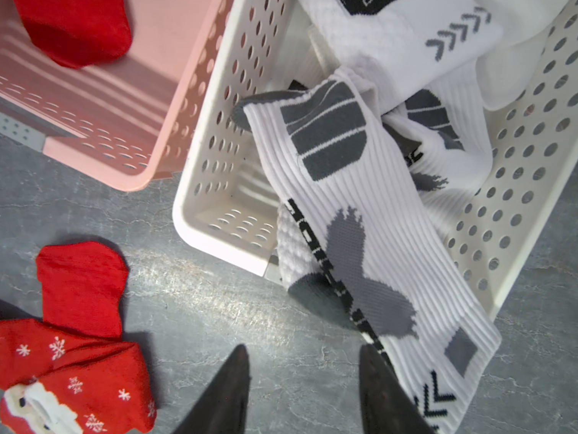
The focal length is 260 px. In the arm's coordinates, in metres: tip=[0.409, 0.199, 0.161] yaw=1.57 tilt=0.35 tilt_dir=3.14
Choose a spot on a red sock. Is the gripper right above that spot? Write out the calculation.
Red sock: at (76, 24)
Where the gripper would land: (302, 253)
Gap right in the picture ≈ -0.185 m
Gap up in the picture ≈ 0.180 m
Picture right, in the arm's axes = (cos(yaw), sin(yaw)) = (cos(1.57), sin(1.57)) = (0.001, 1.000)
Picture up, in the arm's axes = (-sin(yaw), cos(yaw)) = (-1.000, 0.001)
Move = gap right × picture right + gap up × picture up = -0.185 × (0.001, 1.000) + 0.180 × (-1.000, 0.001) = (-0.180, -0.185) m
New position = tip + move = (0.409, 0.199) + (-0.180, -0.185) = (0.229, 0.014) m
Distance to move = √((-0.180)² + (-0.185)²) = 0.258 m
Lined up (within 0.02 m)? 0.258 ≥ 0.02, so no
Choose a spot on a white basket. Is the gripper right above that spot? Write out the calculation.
White basket: at (224, 210)
Where the gripper would land: (302, 253)
Gap right in the picture ≈ -0.062 m
Gap up in the picture ≈ 0.041 m
Picture right, in the arm's axes = (cos(yaw), sin(yaw)) = (cos(1.57), sin(1.57)) = (0.001, 1.000)
Picture up, in the arm's axes = (-sin(yaw), cos(yaw)) = (-1.000, 0.001)
Move = gap right × picture right + gap up × picture up = -0.062 × (0.001, 1.000) + 0.041 × (-1.000, 0.001) = (-0.041, -0.062) m
New position = tip + move = (0.409, 0.199) + (-0.041, -0.062) = (0.368, 0.137) m
Distance to move = √((-0.041)² + (-0.062)²) = 0.074 m
Lined up (within 0.02 m)? 0.074 ≥ 0.02, so no
